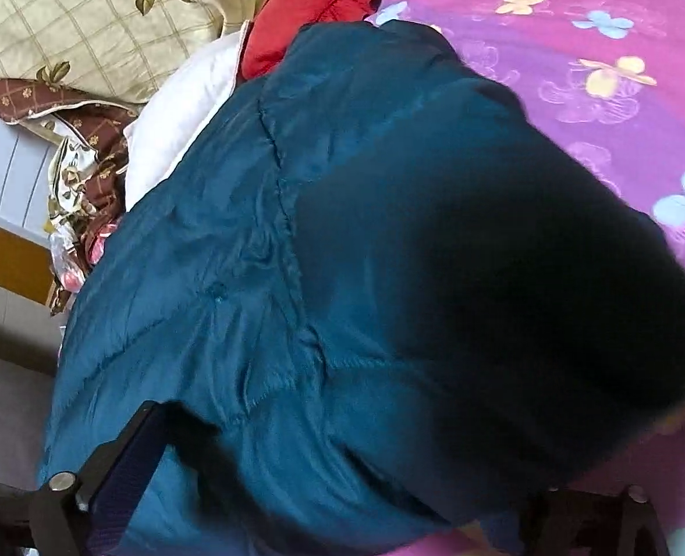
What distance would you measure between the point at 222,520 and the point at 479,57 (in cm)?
26.1

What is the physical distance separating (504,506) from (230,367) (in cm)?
8.4

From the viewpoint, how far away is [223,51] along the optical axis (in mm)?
443

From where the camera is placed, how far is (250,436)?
0.091 metres

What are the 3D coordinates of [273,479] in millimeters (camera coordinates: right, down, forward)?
(-17, 53, 83)

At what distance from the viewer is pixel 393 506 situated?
0.227 feet

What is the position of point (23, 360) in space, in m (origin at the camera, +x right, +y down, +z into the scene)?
(-1.679, 0.404, 1.307)

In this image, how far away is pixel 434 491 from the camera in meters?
0.066

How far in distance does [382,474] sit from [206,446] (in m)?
0.057

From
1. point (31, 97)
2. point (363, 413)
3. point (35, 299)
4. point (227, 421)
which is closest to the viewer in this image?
point (363, 413)

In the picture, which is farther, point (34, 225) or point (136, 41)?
point (34, 225)

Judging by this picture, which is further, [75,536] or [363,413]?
[363,413]

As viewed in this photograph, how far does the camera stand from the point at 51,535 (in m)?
0.037

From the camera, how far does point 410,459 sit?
69mm

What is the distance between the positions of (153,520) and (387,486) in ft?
0.304

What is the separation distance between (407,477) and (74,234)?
997 mm

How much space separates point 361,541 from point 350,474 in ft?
0.079

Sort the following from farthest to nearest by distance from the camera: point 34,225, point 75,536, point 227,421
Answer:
point 34,225, point 227,421, point 75,536

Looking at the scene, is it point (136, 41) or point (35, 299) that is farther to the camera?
point (35, 299)

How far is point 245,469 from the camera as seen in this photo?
0.088 metres

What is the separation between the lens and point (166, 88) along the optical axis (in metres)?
0.554

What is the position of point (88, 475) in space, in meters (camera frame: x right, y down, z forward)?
(-0.059, 0.046, 0.059)

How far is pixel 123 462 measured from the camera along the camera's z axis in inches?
2.72
